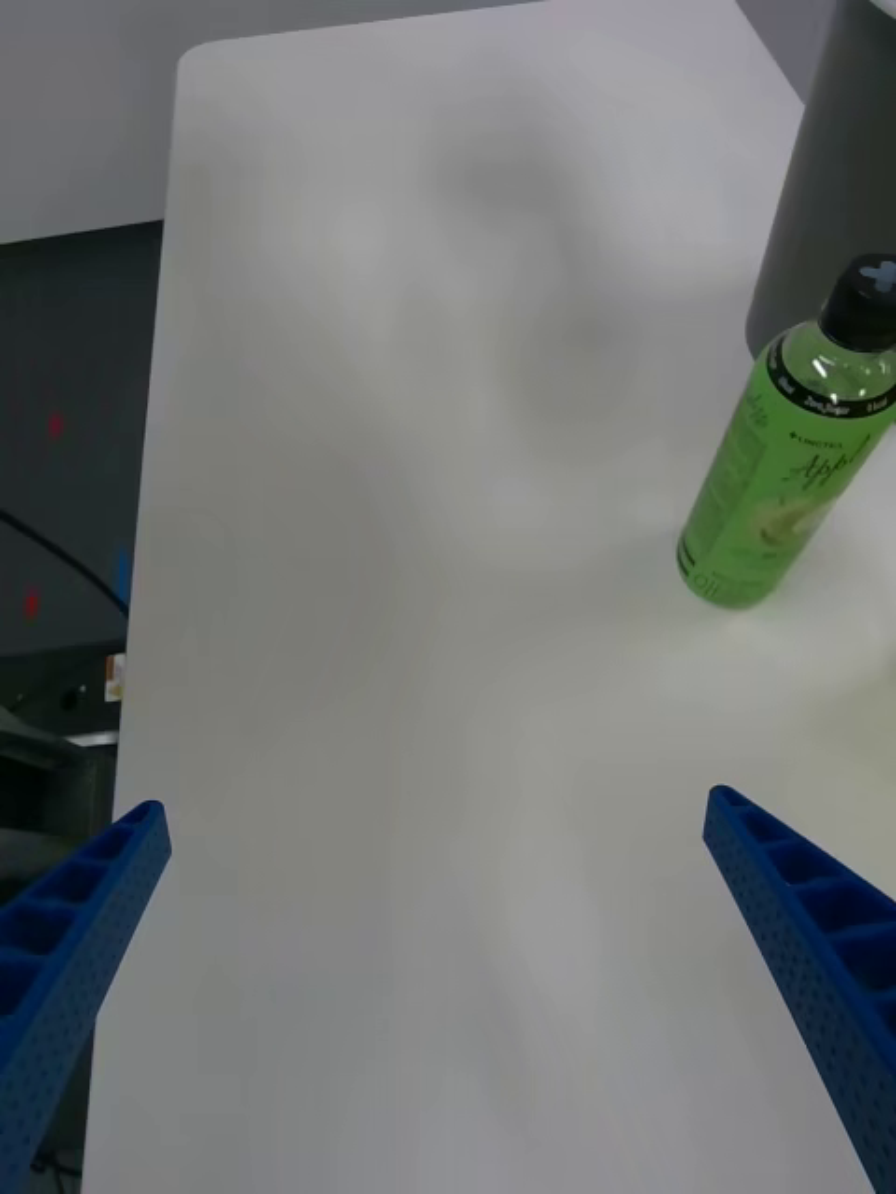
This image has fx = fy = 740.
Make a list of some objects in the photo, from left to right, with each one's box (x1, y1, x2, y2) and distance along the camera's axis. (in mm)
- green bottle: [678, 254, 896, 608]; 295 mm
- gray cylindrical container: [747, 0, 896, 356]; 402 mm

